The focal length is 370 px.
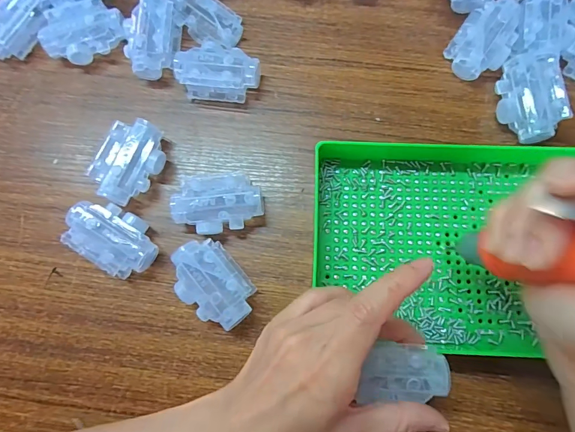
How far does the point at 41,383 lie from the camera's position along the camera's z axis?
283mm

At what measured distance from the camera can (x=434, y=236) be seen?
0.283 m

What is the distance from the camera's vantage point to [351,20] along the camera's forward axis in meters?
0.336

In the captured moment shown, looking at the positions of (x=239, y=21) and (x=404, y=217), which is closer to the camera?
(x=404, y=217)

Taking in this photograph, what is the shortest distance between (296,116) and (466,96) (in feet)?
0.489

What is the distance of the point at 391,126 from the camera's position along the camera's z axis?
1.038ft

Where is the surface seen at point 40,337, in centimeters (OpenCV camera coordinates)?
(-19.2, 9.5, 28.7)

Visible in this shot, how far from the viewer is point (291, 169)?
31.2cm

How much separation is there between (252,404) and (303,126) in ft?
0.718

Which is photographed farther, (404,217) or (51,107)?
(51,107)

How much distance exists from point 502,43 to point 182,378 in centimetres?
37.3

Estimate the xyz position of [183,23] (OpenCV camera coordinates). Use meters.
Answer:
(-0.093, -0.173, 0.331)

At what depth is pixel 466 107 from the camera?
0.317m

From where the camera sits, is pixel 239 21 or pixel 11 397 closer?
pixel 11 397

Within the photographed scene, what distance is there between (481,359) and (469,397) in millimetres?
29

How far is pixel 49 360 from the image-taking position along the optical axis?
28.5cm

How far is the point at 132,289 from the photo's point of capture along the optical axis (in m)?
0.295

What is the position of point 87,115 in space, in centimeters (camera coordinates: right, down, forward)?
(-17.5, -8.8, 32.5)

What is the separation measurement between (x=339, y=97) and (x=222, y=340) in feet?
0.741

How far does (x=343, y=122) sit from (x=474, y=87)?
0.390ft

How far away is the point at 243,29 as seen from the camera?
0.334m
